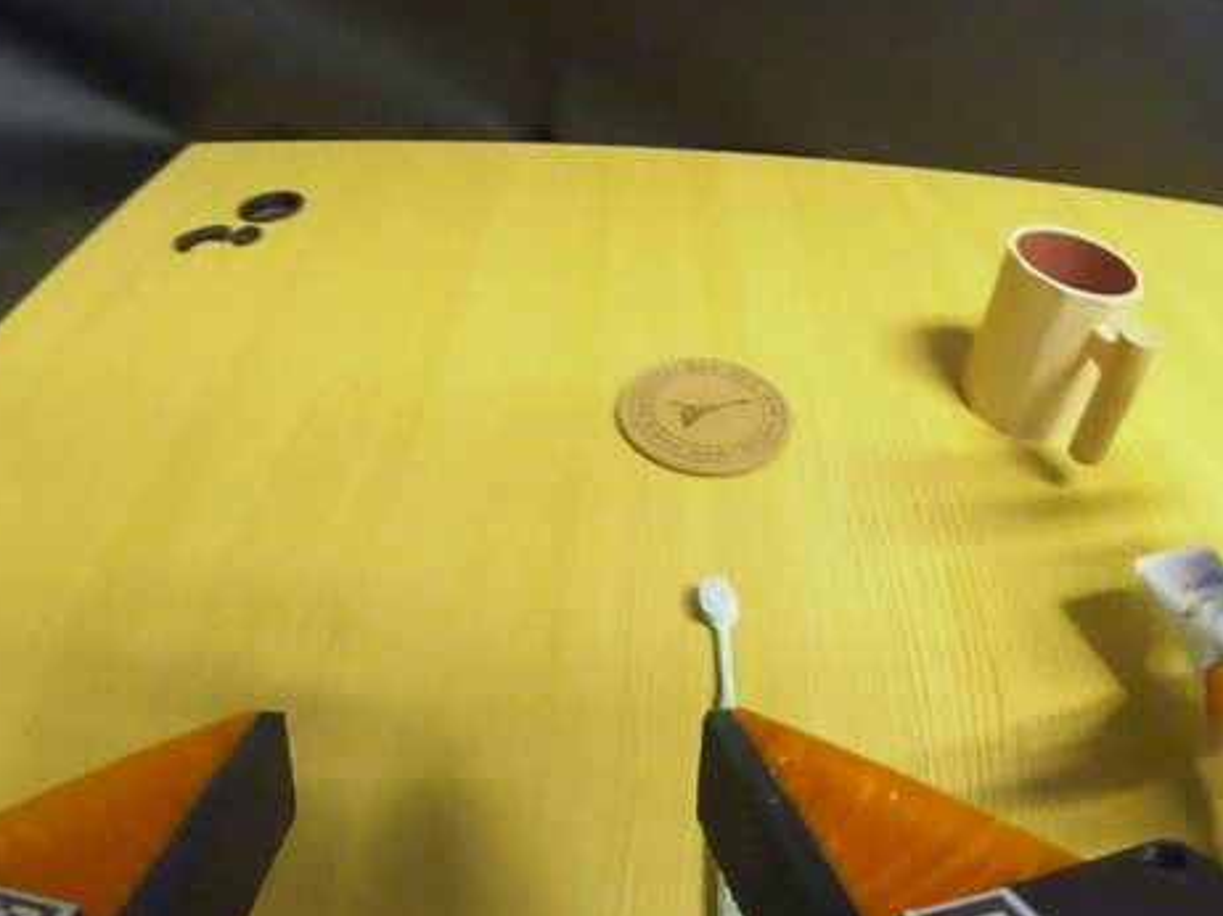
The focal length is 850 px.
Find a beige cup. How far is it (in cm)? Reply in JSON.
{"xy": [1054, 356], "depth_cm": 35.9}
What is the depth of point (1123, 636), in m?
0.280
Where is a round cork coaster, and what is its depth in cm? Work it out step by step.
Location: (702, 416)
Edge pixels: (618, 416), (790, 416)
Apparent size = 790 - 618 = 172 px
Real size ≈ 8.9 cm
Distance from the camera = focal length * real size / apparent size = 850 * 8.9 / 172 = 44.0 cm
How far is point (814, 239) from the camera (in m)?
0.560
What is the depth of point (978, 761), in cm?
24.7
